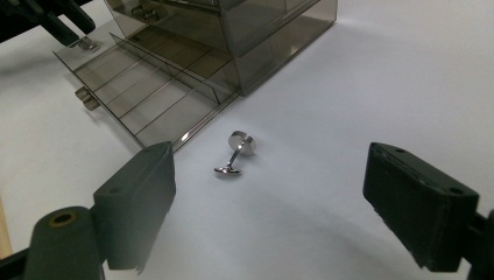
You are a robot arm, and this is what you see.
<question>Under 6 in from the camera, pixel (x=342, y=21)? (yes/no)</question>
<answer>No</answer>
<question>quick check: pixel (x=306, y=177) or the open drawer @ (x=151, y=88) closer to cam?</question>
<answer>Pixel (x=306, y=177)</answer>
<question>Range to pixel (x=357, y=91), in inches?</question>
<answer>Approximately 7.2 in</answer>
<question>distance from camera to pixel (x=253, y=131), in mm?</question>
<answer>Approximately 180 mm</answer>
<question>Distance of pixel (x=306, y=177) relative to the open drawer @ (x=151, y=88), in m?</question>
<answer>Approximately 0.176 m</answer>
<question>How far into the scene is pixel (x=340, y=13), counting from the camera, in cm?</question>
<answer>Approximately 25.8 cm</answer>
